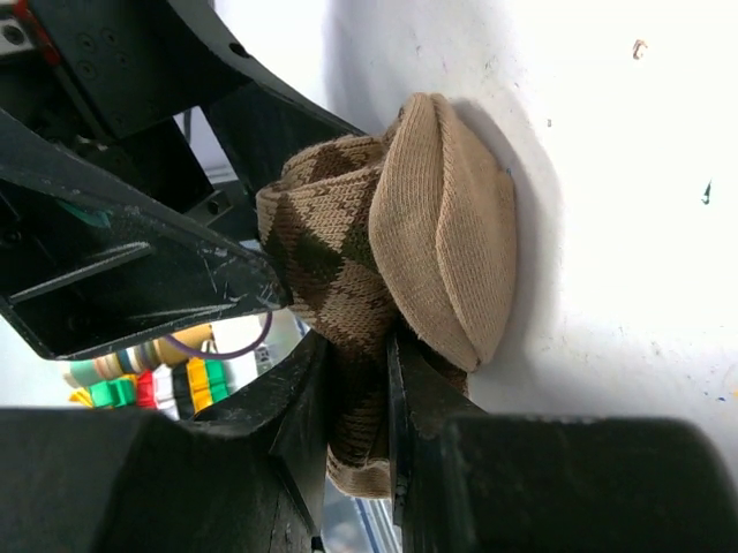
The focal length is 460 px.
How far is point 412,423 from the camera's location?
1.31 inches

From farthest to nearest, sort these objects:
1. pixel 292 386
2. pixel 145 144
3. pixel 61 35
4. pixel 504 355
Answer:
1. pixel 145 144
2. pixel 61 35
3. pixel 504 355
4. pixel 292 386

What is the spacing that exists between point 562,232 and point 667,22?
0.136 feet

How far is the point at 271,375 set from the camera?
0.096 metres

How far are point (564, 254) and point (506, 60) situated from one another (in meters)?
0.044

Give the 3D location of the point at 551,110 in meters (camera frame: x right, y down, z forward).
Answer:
(0.035, -0.033, 0.091)

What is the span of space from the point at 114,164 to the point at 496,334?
14.4 cm

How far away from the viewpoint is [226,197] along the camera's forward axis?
203 mm

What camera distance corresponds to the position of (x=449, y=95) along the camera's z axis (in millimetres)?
123

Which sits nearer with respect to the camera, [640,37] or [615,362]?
[640,37]

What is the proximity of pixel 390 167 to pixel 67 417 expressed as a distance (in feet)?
0.265

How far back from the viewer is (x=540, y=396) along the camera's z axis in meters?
0.117

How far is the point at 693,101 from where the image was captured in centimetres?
6.6

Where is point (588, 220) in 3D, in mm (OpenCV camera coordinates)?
(41, -11, 89)

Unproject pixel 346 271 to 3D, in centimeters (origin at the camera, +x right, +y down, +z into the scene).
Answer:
(-0.8, -0.1, 11.6)

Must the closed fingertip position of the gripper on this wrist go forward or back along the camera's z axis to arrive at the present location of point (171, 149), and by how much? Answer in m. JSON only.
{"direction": "forward", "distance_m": 0.042}

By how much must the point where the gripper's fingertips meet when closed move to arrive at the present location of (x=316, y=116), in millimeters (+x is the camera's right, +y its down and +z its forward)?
(-17, -75, 13)

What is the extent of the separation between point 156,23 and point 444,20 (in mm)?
118

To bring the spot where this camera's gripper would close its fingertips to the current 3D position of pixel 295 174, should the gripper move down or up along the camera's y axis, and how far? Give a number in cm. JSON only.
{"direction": "up", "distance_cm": 4.6}

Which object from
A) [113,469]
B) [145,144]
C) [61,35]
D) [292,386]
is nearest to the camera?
[113,469]

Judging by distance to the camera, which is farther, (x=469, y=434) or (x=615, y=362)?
(x=615, y=362)

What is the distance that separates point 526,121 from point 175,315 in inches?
3.98

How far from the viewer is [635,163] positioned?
76 millimetres

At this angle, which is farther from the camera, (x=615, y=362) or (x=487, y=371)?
(x=487, y=371)

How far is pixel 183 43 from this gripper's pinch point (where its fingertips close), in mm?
127

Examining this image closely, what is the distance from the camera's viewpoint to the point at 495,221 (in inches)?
4.06

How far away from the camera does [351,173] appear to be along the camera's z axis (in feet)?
0.366
